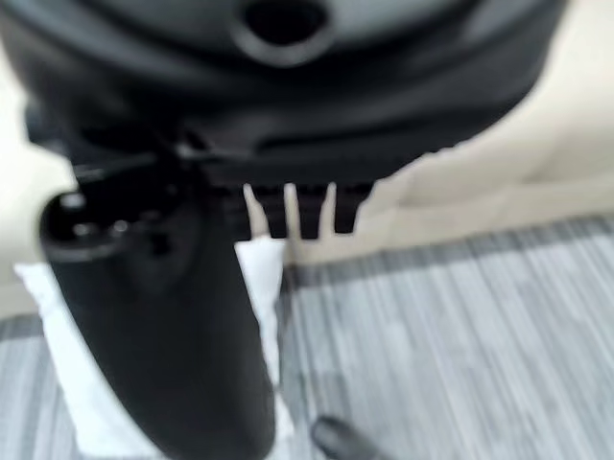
Depth comparison between point (245, 444) and point (124, 89): which is farther?
[a] point (245, 444) [b] point (124, 89)
a
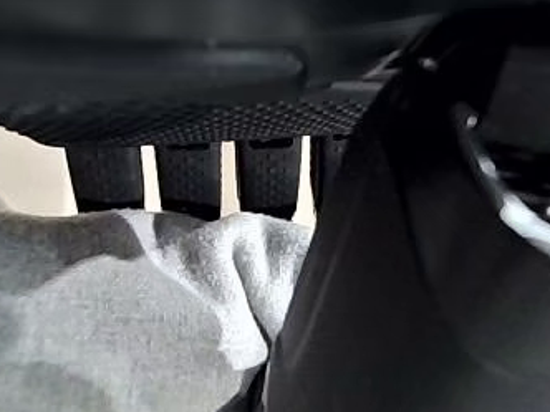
Depth comparison between point (106, 318) and point (320, 310): which is farther?
[a] point (106, 318) [b] point (320, 310)
a
